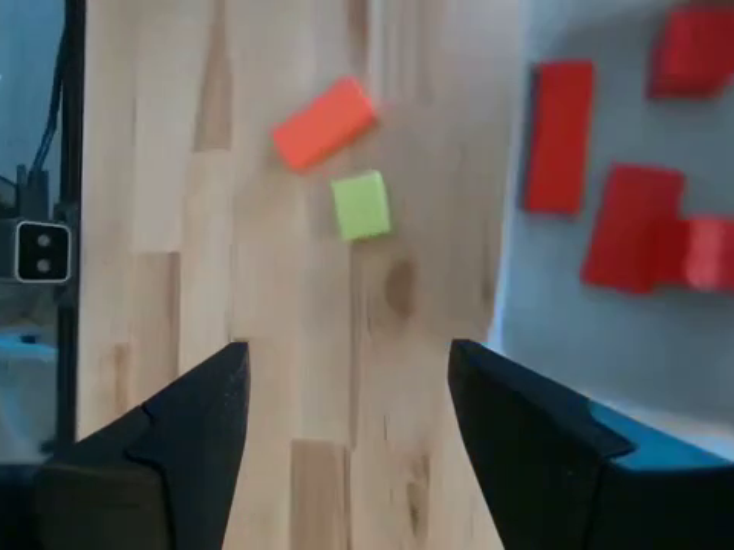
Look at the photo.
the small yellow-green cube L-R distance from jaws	1.8 centimeters right
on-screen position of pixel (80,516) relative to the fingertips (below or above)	below
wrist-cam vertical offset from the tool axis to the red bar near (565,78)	6.2 centimeters up
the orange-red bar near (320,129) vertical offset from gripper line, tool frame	3.5 centimeters up
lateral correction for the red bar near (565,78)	right
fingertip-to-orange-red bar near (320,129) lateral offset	0.3 centimeters left
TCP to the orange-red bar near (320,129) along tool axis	21.2 centimeters
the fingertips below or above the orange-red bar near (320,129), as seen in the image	below
